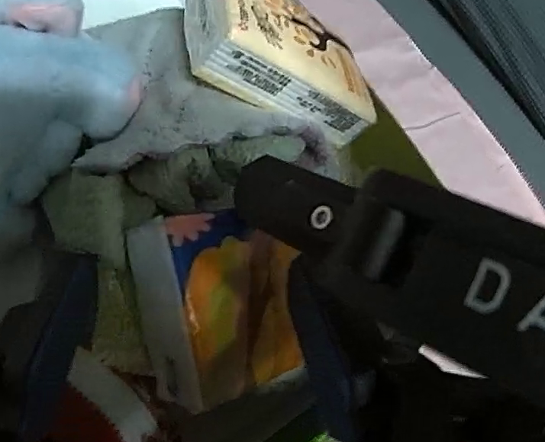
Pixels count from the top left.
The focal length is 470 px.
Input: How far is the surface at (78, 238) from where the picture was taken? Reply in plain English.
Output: From the viewpoint of this photo, the surface at (78, 238) is 134 millimetres away.
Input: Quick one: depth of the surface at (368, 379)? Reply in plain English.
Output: The distance between the lens and the surface at (368, 379) is 76 millimetres.
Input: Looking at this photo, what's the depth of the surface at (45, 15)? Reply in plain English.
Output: The depth of the surface at (45, 15) is 119 millimetres.
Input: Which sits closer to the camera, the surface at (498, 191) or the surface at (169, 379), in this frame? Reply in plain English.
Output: Depth-wise, of the surface at (498, 191) and the surface at (169, 379), the nearer is the surface at (169, 379).
